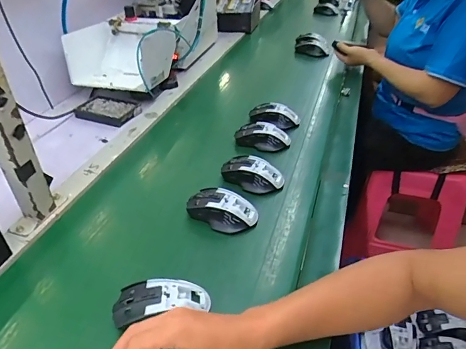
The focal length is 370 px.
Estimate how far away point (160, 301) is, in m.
0.445
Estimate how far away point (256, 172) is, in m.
0.662
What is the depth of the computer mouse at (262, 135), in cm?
78.9
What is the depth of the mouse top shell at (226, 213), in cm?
60.4
